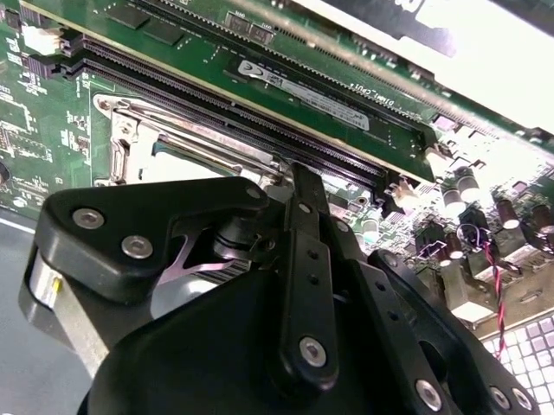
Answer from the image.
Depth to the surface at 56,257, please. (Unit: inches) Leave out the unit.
2.8
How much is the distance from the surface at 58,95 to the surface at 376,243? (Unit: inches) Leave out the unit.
6.8
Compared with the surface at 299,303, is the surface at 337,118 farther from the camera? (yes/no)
yes
